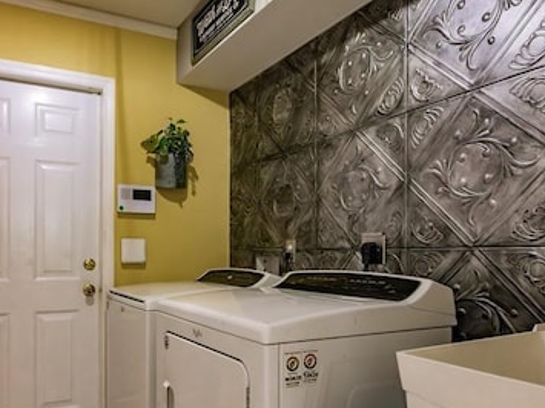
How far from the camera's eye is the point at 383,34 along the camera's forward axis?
6.37 ft

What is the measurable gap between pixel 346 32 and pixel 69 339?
2.09m

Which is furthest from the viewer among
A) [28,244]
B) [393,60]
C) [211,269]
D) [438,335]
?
[211,269]

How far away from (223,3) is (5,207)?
1.53 m

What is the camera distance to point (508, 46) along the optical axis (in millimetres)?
1524

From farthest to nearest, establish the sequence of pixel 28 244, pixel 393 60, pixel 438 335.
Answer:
pixel 28 244 → pixel 393 60 → pixel 438 335

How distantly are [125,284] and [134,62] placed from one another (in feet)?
4.34

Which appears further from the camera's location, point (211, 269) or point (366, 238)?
point (211, 269)

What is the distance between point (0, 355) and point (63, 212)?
2.75 ft

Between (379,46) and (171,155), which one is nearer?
(379,46)

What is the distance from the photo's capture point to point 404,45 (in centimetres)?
184

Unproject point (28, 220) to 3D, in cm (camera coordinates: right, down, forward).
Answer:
(-133, 9, 225)

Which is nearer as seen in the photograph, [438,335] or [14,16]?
[438,335]

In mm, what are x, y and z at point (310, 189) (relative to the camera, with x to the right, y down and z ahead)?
(172, -62, 2264)

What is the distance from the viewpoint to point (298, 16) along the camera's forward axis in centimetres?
208

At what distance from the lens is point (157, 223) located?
8.59 feet

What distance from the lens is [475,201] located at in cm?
156

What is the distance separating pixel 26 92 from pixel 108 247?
3.12 feet

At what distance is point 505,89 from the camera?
1.52 meters

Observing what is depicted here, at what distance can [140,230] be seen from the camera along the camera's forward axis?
2.56 meters

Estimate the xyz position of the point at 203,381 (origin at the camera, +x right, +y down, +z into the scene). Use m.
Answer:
(-0.22, 0.55, 1.31)

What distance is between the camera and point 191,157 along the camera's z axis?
273 centimetres

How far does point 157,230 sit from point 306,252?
3.08 ft
